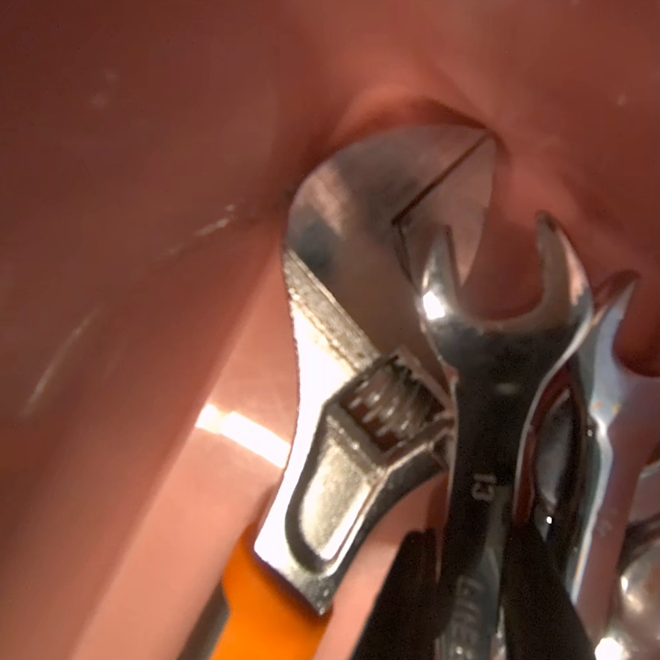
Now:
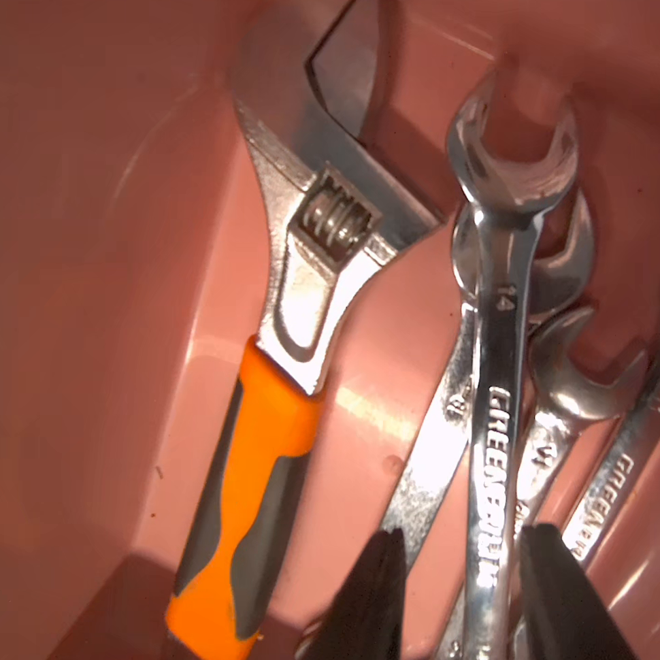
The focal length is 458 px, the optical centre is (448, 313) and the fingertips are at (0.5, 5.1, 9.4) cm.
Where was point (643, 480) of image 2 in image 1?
out of view
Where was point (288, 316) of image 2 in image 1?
[308, 516]
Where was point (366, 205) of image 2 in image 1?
[438, 394]
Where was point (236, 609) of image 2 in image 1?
out of view
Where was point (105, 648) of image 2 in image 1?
out of view
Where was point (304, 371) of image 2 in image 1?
[316, 586]
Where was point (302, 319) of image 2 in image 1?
[326, 522]
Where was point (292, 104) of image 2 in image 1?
[366, 265]
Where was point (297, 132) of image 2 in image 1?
[364, 298]
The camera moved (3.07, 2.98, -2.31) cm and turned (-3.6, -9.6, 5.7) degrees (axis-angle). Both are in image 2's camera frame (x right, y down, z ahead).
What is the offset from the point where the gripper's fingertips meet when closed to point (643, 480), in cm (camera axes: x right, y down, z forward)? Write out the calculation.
In image 1: out of view, so can't triangulate
Depth by eye ≈ 12.8 cm
Right of the camera ≈ 5.4 cm
Down from the camera ≈ 4.3 cm
Offset = (right, down, depth) - fingertips = (5.4, 4.3, 12.8) - (0.5, 5.1, 9.4) = (4.9, -0.8, 3.4) cm
Between the fingers? no
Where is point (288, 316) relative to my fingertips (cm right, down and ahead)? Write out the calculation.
In image 1: (308, 516)
Lens distortion: small
Without the rotation = (308, 516) rotated by (3.6, 9.6, -5.7) degrees = (409, 485)
Disparity in y = 485 - 316 = 169 px
Pixels from centre = 485 - 313 = 172 px
Depth = (focal length · move down - pixels from centre · move ahead) / disparity = (458 · 2.98 - 172 · (-2.31)) / 169 = (1364.84 - (-397.32)) / 169 = 1762.16 / 169 = 10.4 cm
Right of the camera = (x - centre x) · depth / focal length = (288 - 448) · 10.4 / 458 = -3.6 cm
Down from the camera = (y - centre y) · depth / focal length = (316 - 313) · 10.4 / 458 = 0.1 cm
Offset = (right, down, depth) - fingertips = (-3.6, 0.1, 10.4) - (0.5, 5.1, 9.4) = (-4.1, -5.0, 1.0) cm
Between the fingers? no
